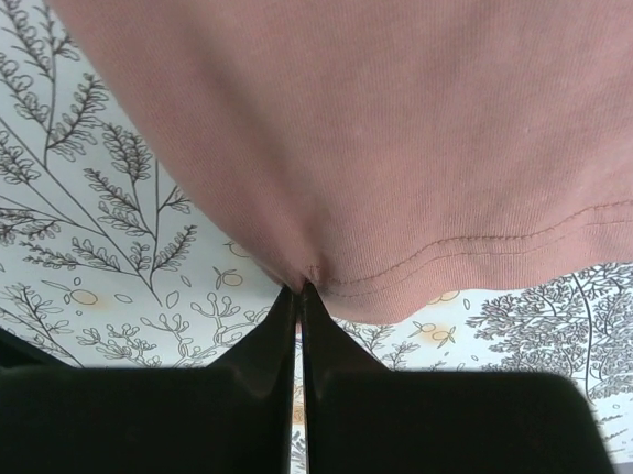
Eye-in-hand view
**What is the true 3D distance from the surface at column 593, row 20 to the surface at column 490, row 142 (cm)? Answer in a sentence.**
From the surface at column 593, row 20 to the surface at column 490, row 142 it is 3.2 cm.

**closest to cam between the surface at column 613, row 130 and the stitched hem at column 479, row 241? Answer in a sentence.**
Looking at the surface at column 613, row 130 and the stitched hem at column 479, row 241, what sits nearer the lens is the surface at column 613, row 130.

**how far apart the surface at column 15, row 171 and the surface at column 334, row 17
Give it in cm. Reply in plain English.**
Straight-line distance, the surface at column 15, row 171 to the surface at column 334, row 17: 8.8 cm.

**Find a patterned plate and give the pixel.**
I don't see a patterned plate.

